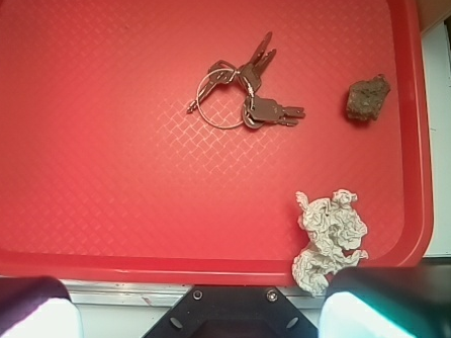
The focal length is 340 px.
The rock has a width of 3 centimetres.
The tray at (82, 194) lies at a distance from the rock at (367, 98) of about 26 centimetres.
